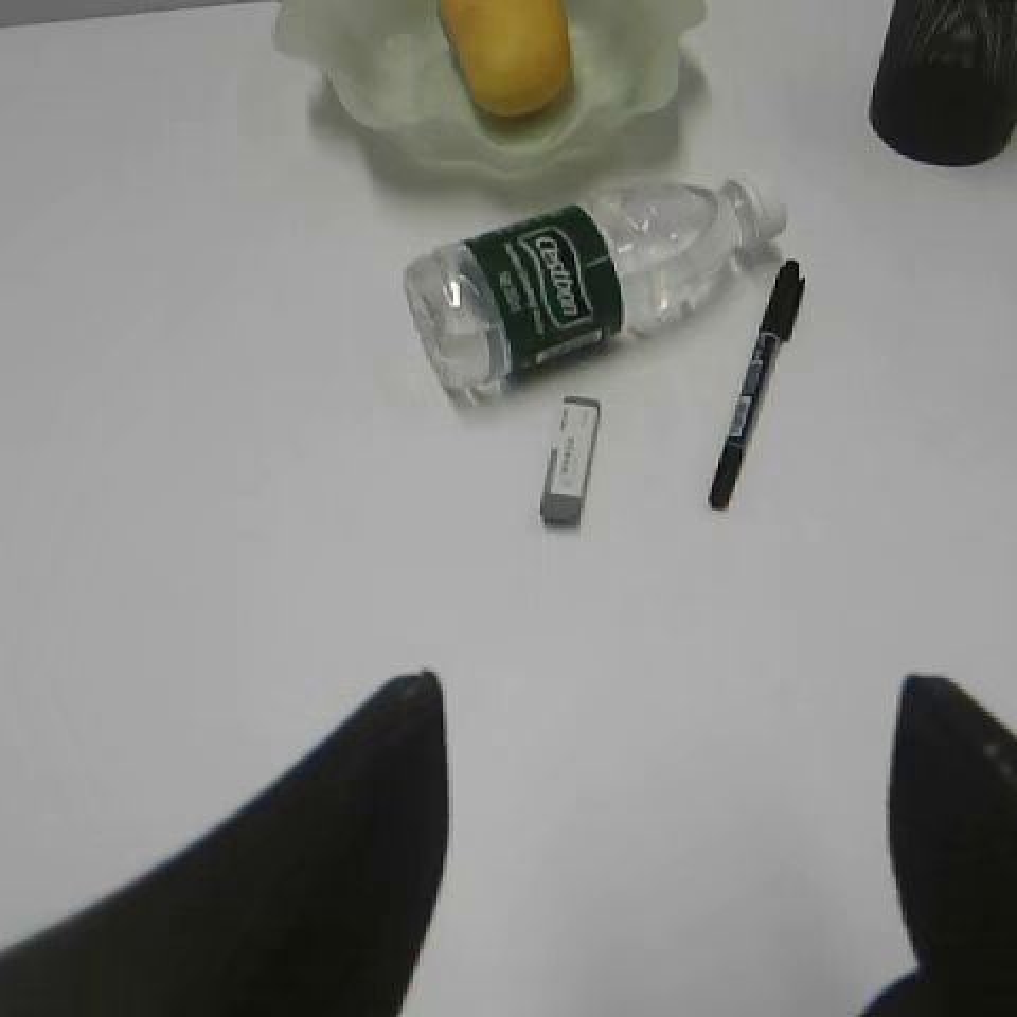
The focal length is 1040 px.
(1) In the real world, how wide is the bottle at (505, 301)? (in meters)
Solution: 0.054 m.
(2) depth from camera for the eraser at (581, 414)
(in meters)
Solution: 0.439 m.
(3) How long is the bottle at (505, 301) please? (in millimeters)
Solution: 174 mm.
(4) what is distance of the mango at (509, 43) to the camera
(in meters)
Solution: 0.508 m.
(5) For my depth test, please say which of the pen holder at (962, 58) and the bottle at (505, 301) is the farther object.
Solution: The pen holder.
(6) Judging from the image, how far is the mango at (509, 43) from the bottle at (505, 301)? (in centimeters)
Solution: 16.5 cm.
